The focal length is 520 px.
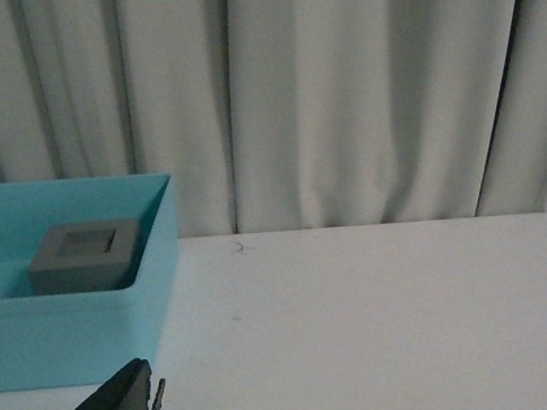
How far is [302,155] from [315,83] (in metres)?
0.086

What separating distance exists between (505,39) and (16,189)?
57.7 cm

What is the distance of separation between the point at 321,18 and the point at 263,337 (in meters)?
0.340

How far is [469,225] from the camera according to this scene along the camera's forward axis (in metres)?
0.687

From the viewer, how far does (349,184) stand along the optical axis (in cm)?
67.6

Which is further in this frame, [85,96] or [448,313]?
[85,96]

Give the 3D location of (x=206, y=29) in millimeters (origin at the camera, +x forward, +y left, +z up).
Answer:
(580, 72, 189)

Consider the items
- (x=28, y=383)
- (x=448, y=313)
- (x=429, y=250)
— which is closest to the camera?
(x=28, y=383)

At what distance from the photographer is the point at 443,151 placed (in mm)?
653

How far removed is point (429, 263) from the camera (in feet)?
2.004

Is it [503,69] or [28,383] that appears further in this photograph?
[503,69]

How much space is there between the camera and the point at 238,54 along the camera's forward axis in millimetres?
575

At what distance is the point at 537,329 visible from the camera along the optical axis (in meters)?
0.496

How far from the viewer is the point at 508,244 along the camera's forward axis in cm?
64.1

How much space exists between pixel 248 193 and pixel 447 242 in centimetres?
26.1

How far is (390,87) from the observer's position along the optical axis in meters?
0.620

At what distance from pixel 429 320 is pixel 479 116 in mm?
262

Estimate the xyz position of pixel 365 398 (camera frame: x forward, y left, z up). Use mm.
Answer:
(429, -79, -166)

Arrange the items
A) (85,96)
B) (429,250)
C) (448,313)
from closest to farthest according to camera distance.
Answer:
1. (448,313)
2. (85,96)
3. (429,250)

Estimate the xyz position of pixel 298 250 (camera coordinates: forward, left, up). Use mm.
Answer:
(648, -32, -58)

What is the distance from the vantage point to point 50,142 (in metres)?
0.626

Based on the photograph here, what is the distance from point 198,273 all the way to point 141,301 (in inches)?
7.55

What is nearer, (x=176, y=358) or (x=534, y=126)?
(x=176, y=358)
